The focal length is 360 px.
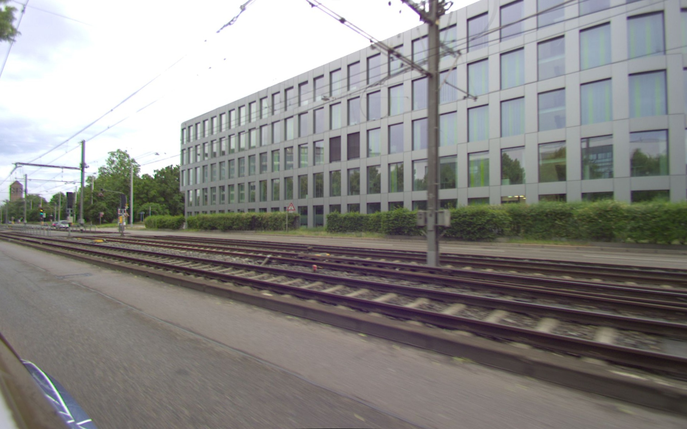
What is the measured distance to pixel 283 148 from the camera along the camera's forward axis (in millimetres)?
43131

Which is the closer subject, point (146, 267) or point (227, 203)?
point (146, 267)

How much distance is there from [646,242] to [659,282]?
36.4ft

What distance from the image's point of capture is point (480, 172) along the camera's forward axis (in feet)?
91.9

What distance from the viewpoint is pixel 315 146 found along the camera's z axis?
40.2 meters

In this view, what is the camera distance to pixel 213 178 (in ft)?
182

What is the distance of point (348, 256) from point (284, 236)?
59.0 feet

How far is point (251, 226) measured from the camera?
118ft

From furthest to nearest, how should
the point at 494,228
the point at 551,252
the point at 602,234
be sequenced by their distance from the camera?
the point at 494,228, the point at 602,234, the point at 551,252

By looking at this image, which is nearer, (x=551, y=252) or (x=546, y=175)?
(x=551, y=252)

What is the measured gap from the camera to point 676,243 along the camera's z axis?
15003 mm

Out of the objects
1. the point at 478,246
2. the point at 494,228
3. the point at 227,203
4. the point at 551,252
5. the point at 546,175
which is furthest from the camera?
the point at 227,203

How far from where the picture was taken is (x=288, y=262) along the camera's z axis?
1176cm

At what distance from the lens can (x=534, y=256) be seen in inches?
536

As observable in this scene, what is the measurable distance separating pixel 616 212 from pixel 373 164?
829 inches

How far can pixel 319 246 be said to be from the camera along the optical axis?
20860mm

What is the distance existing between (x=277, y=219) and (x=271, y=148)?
13703 mm

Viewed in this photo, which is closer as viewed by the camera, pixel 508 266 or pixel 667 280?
pixel 667 280

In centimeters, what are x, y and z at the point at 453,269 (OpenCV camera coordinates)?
(313, 147, 971)

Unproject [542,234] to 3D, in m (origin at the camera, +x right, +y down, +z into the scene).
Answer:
(10.94, 1.11, 19.11)

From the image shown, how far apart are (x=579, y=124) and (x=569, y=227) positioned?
29.5ft

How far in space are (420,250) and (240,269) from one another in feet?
32.4

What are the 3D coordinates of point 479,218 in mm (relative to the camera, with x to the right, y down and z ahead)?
(7871, 303, 19937)
